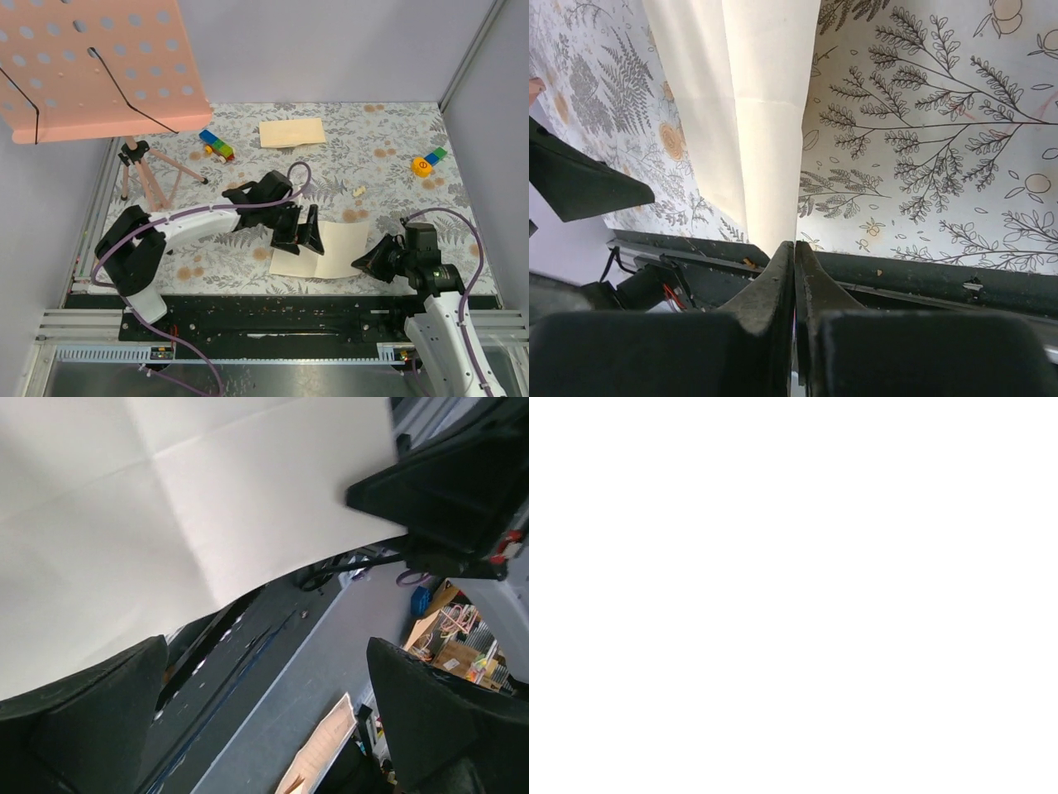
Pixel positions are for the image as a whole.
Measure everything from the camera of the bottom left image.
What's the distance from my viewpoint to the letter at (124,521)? ~7.8 inches
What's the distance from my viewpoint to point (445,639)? ~142.7 inches
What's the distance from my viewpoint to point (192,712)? ~12.3 inches
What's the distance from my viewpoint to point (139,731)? ~4.7 inches
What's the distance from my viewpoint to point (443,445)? ~7.5 inches
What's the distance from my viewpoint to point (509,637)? ~14.5 inches
